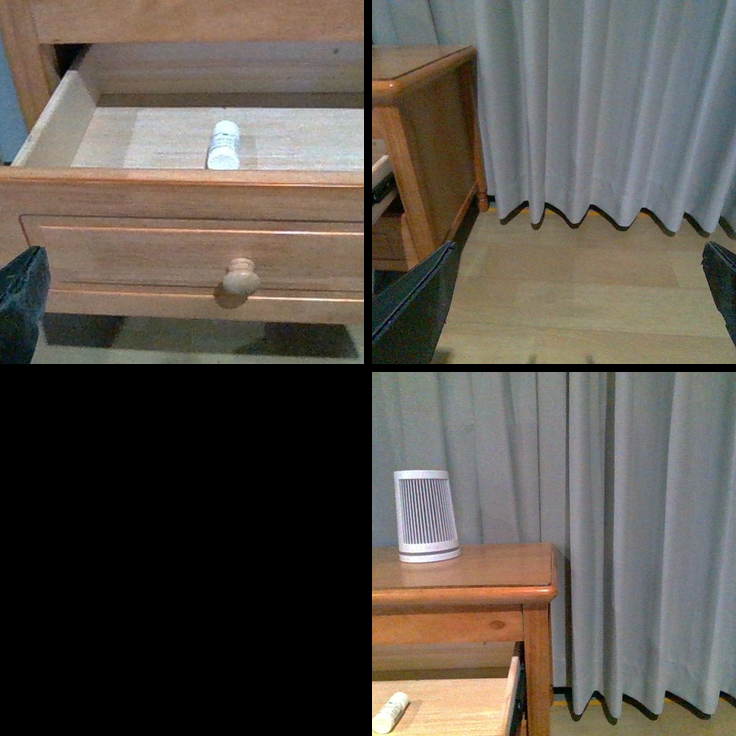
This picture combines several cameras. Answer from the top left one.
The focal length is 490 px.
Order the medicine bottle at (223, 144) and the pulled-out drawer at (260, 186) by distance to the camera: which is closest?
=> the pulled-out drawer
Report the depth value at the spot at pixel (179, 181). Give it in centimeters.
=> approximately 28.2 cm
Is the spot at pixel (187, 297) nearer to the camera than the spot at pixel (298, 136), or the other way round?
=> the spot at pixel (187, 297)
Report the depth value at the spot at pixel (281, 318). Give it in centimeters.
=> approximately 35.0 cm
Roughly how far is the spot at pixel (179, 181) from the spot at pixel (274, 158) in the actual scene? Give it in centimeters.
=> approximately 18.9 cm
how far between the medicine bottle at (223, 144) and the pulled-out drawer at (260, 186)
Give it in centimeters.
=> approximately 14.6 cm
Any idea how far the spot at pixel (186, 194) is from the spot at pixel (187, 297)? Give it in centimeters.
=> approximately 9.2 cm
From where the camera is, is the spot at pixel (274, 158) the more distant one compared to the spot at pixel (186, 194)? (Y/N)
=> Y
